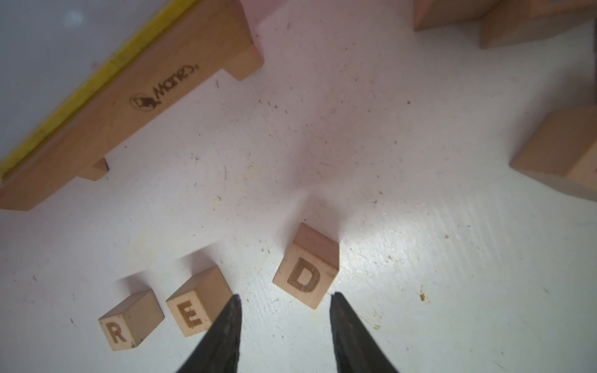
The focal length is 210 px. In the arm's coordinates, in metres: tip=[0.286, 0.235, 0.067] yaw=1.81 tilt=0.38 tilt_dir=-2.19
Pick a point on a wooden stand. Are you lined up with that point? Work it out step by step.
Wooden stand: at (129, 106)
Spot straight below the gripper: (303, 269)
Error right in the image ≈ -0.082 m
Error up in the image ≈ 0.084 m
Image right, in the arm's axes = (cos(yaw), sin(yaw)) = (cos(1.81), sin(1.81)) = (-0.237, 0.972)
Image up, in the arm's axes = (-sin(yaw), cos(yaw)) = (-0.972, -0.237)
Move = error right × image right + error up × image up = -0.082 × (-0.237, 0.972) + 0.084 × (-0.972, -0.237) = (-0.062, -0.100) m
New position = tip + move = (0.286, 0.235) + (-0.062, -0.100) = (0.224, 0.135) m
Length of the move = √((-0.062)² + (-0.100)²) = 0.118 m
Lined up (within 0.02 m)? 0.118 ≥ 0.02, so no
